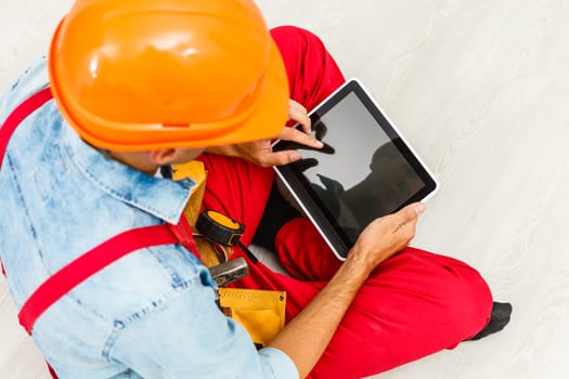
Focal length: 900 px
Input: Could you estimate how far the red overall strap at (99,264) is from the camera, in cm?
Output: 100.6 centimeters
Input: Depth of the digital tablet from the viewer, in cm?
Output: 140.7 centimeters
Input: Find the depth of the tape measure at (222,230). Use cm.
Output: 127.7 centimeters
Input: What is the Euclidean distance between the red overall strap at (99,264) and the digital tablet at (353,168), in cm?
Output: 52.4 centimeters
